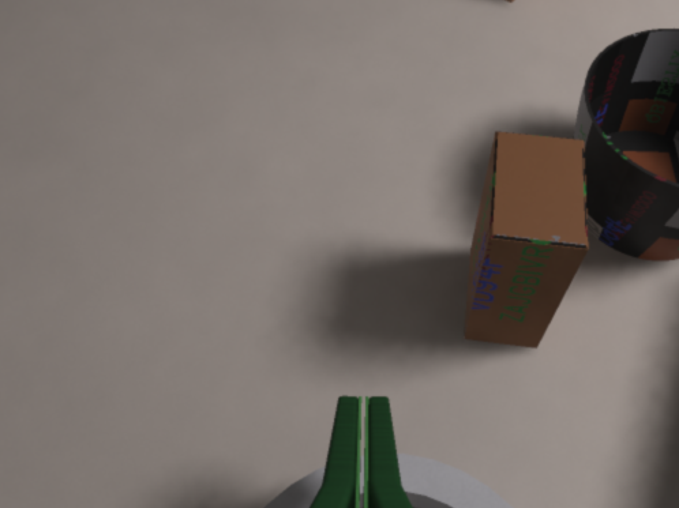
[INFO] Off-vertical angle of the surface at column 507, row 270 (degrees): 0
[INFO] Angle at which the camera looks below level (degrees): 60
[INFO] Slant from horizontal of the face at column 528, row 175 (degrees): 0
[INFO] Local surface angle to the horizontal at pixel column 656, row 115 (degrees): 80
